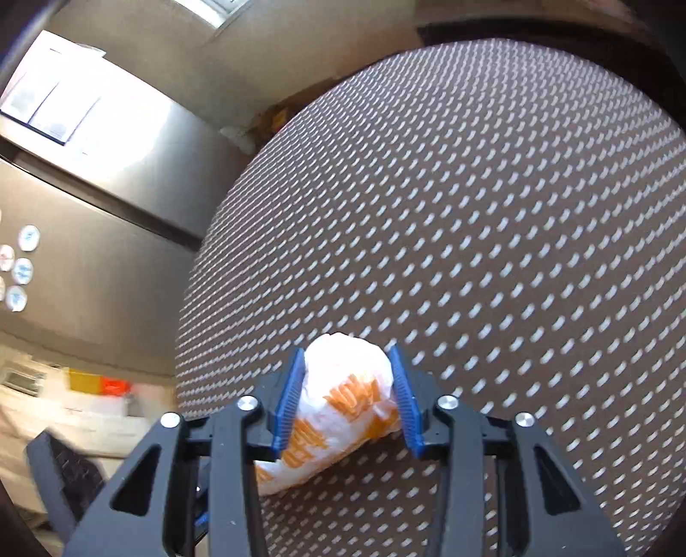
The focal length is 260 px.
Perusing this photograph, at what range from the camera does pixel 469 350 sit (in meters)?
0.121

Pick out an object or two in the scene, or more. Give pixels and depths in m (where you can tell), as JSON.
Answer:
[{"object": "round magnets", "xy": [16, 274]}, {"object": "papers", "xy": [52, 103]}, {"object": "bag", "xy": [344, 411], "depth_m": 0.104}]

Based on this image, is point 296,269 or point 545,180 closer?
point 545,180

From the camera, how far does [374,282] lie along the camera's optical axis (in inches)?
6.62

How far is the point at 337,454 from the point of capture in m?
0.108

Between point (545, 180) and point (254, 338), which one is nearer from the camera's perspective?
point (545, 180)

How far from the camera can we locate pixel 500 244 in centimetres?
12.8

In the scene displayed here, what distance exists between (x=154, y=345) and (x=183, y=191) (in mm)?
511

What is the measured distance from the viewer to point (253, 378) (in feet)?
0.653

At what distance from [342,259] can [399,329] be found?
6.9cm

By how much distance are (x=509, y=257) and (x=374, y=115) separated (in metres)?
0.206

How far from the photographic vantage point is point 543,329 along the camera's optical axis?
102 millimetres

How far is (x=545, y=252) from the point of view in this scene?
111mm

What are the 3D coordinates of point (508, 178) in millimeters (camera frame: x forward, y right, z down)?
(135, 103, -70)

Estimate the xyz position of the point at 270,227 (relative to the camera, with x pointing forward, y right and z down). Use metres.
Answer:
(0.258, -0.078, -0.062)

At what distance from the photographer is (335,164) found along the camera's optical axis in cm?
23.6

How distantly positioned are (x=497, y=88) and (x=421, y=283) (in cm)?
19.7

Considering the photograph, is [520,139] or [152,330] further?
[152,330]
